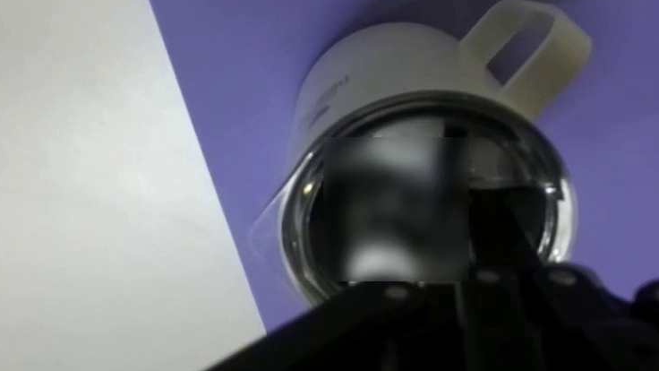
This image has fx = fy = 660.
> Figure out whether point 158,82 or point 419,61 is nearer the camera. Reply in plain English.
Of point 158,82 and point 419,61, the one nearer the lens is point 419,61.
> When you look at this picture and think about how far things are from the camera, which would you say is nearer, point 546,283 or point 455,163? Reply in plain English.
Weighing point 546,283 against point 455,163 for camera distance, the nearer is point 546,283.
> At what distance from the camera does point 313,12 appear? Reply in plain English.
Point 313,12 sits 26.0 cm from the camera.
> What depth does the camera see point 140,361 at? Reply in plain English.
The z-distance from the camera to point 140,361 is 33.4 cm.
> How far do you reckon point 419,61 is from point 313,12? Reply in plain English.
The vector from point 419,61 to point 313,12 has a length of 6.7 cm.
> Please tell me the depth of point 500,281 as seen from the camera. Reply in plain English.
The distance from the camera to point 500,281 is 12.4 cm.
